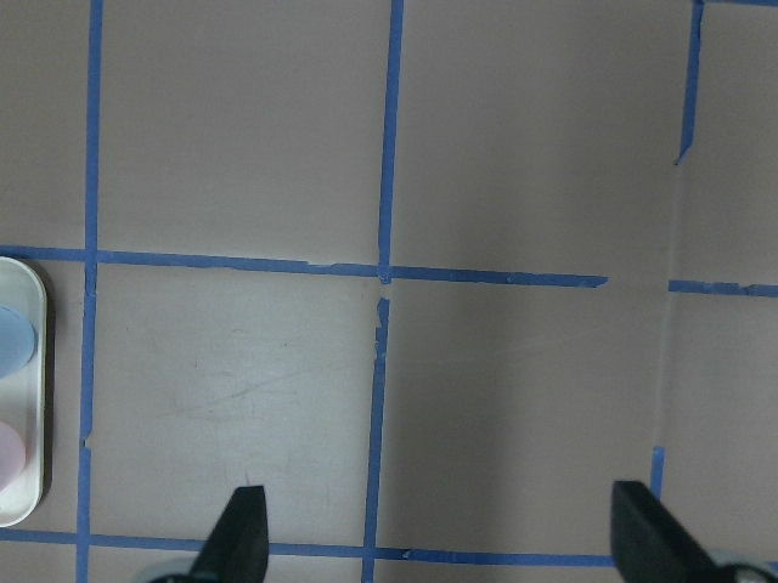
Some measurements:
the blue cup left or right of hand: left
